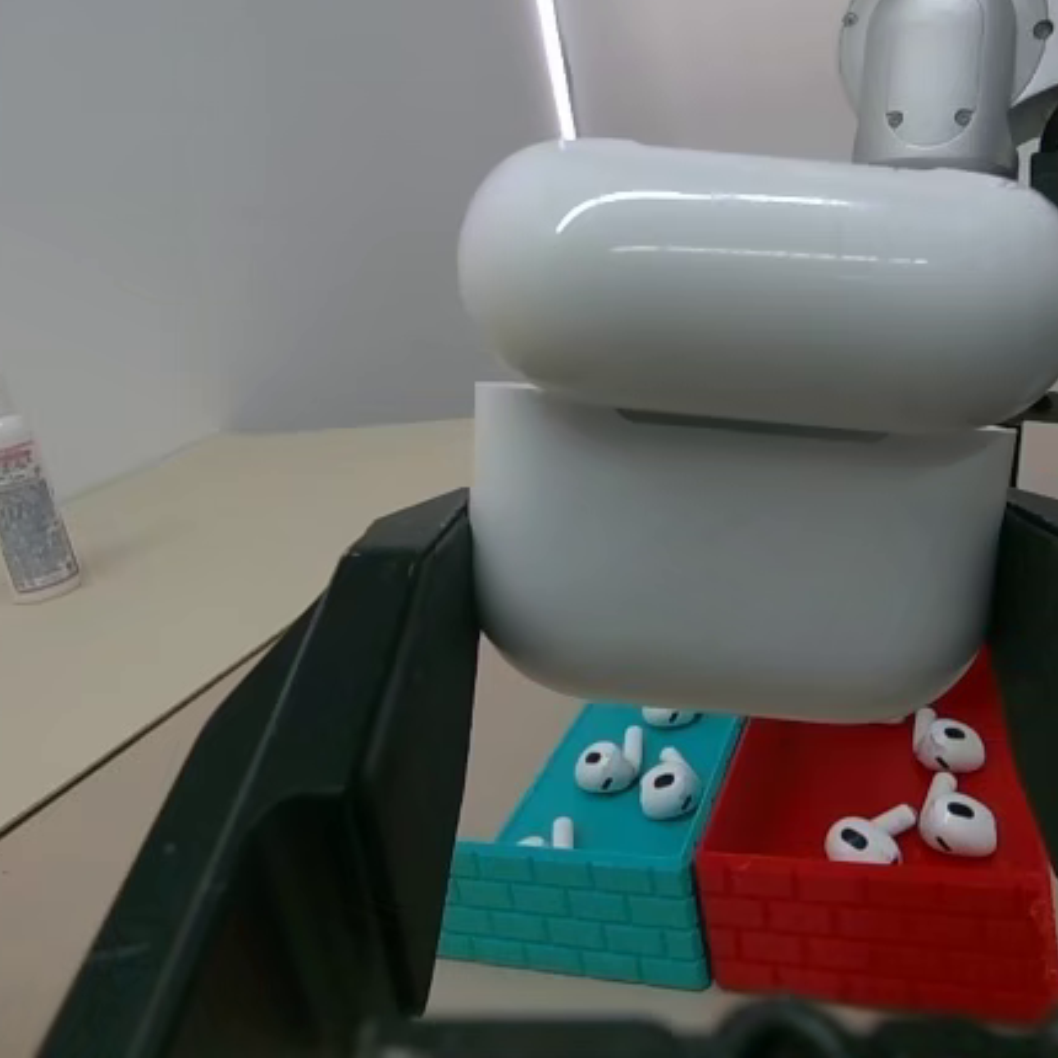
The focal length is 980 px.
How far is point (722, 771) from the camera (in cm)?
23.6
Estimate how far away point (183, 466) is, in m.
0.804
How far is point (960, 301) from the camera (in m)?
0.071
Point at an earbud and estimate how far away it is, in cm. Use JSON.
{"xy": [946, 744], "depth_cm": 26.1}
